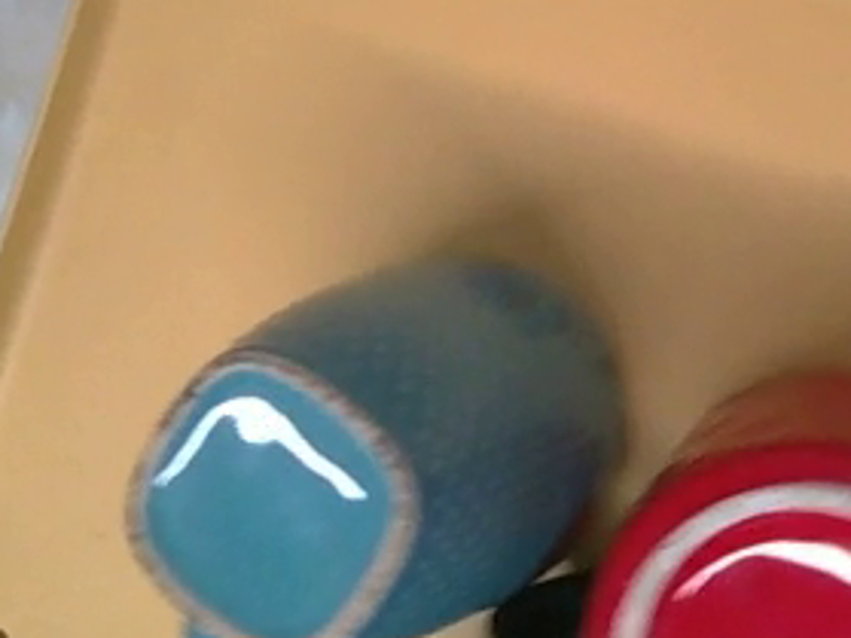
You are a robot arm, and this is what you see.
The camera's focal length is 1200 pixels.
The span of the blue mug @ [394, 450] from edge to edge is 6.6 centimeters.
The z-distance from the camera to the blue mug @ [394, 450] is 20.0 centimeters.
